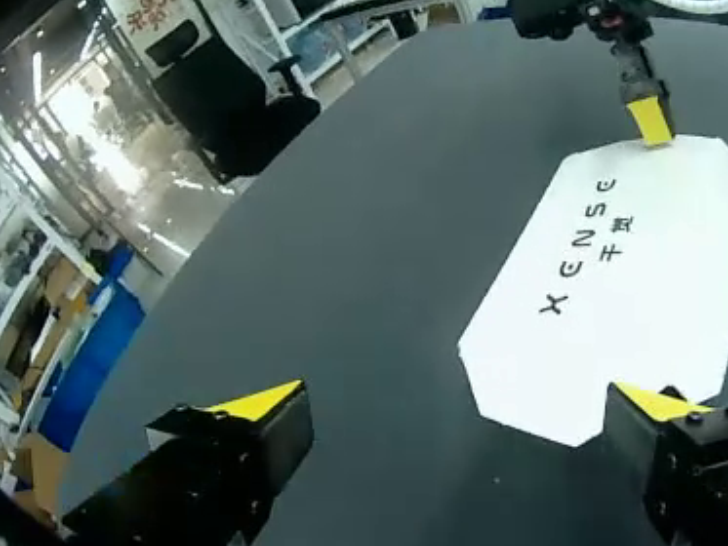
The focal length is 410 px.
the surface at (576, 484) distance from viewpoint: 20.4 cm
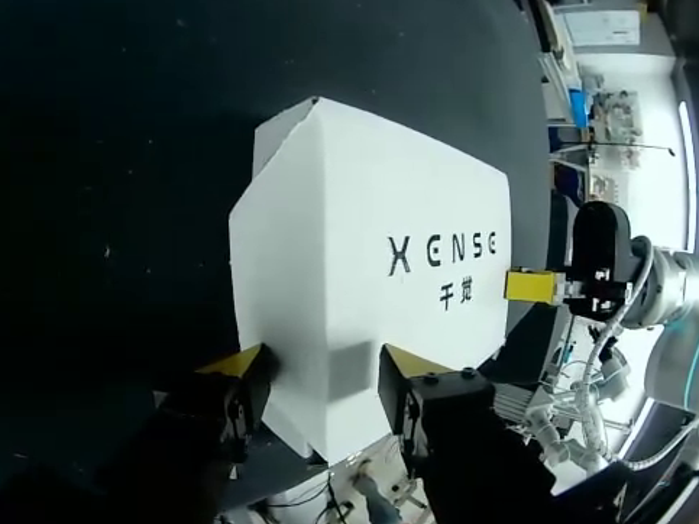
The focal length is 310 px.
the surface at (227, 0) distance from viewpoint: 9.2 cm
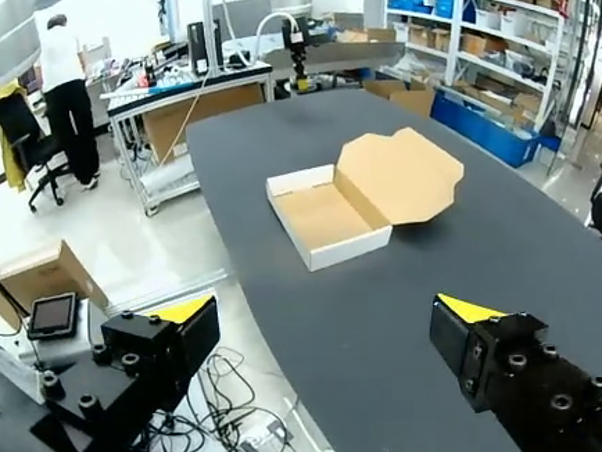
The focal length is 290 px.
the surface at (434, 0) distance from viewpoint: 228.9 cm
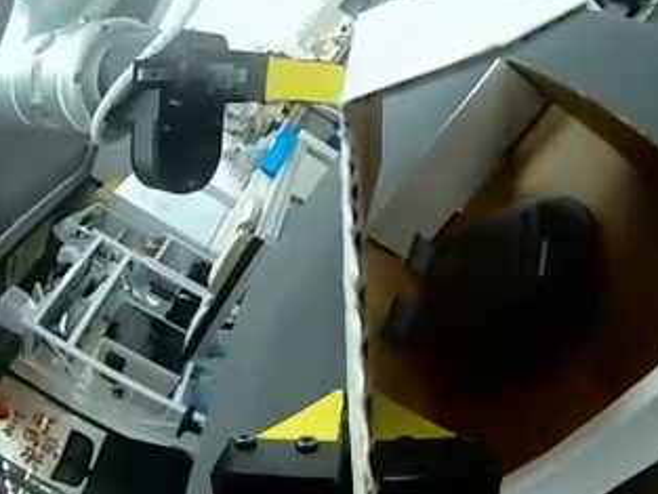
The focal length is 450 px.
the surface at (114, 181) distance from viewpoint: 445.0 cm
